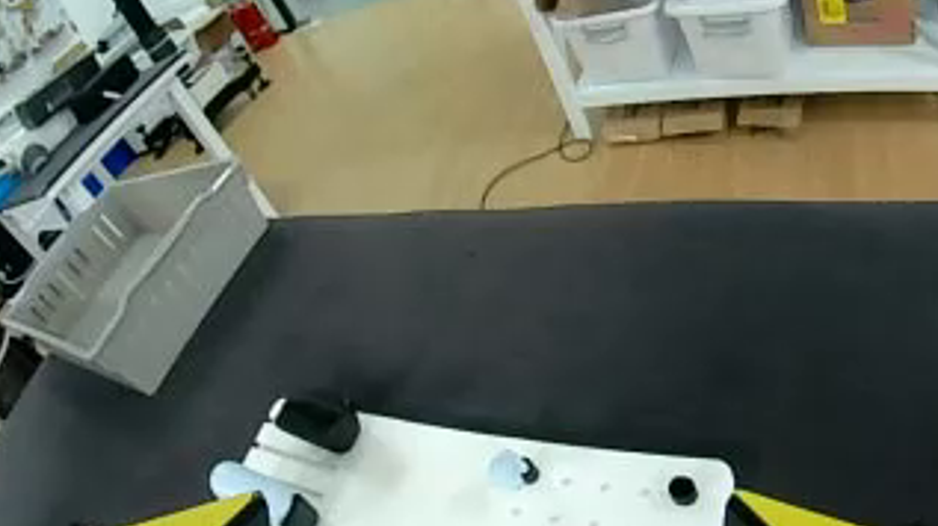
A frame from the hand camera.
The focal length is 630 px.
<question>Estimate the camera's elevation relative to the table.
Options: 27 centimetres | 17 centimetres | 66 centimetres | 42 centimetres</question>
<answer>27 centimetres</answer>
